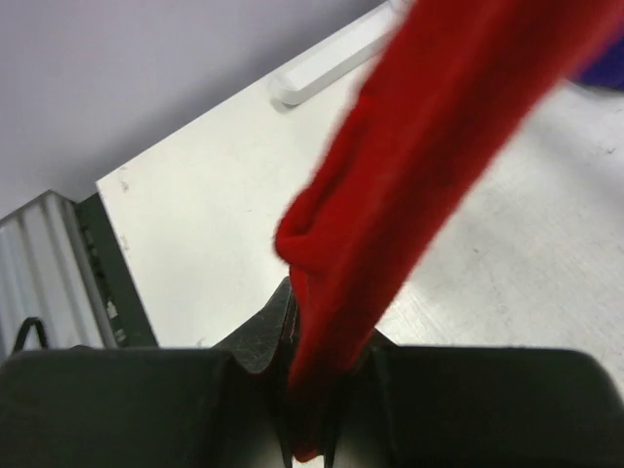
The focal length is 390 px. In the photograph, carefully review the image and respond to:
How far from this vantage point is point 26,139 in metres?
0.37

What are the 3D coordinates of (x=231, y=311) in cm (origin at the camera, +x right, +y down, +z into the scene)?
(-6.8, 6.9, 33.6)

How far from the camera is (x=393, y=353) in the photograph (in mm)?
34

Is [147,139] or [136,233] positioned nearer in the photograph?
[136,233]

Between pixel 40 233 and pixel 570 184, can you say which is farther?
pixel 40 233

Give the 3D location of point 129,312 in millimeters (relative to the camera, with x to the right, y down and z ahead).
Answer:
(-172, 76, 364)

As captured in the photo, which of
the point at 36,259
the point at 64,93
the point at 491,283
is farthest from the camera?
the point at 36,259

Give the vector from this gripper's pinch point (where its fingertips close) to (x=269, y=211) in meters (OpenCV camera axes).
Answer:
(-0.035, -0.039, 0.217)

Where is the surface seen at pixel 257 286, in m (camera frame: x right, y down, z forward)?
(-0.046, 0.047, 0.340)

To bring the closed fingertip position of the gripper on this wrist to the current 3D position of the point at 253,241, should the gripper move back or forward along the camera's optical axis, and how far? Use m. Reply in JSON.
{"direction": "forward", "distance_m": 0.209}

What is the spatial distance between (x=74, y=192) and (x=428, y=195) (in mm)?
486

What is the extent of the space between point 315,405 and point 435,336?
9.28 inches

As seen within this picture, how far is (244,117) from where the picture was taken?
0.42m

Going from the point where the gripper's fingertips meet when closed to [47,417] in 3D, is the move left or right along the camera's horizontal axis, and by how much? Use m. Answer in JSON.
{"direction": "left", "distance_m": 0.018}

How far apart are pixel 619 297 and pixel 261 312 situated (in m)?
0.30

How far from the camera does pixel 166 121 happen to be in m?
0.44

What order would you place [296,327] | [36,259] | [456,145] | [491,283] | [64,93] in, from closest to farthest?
[456,145], [296,327], [491,283], [64,93], [36,259]

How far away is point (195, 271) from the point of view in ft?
1.18

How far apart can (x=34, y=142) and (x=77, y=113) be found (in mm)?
52

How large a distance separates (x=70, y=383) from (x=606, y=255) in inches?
14.19

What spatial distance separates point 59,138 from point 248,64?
215 millimetres

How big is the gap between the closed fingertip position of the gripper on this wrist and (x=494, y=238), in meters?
0.23

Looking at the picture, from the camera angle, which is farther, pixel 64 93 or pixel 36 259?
pixel 36 259

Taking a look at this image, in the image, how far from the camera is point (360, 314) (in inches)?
3.04

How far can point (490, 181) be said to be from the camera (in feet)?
1.10

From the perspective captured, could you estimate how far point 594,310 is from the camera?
27.9 centimetres

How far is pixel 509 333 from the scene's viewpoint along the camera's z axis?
28.4cm
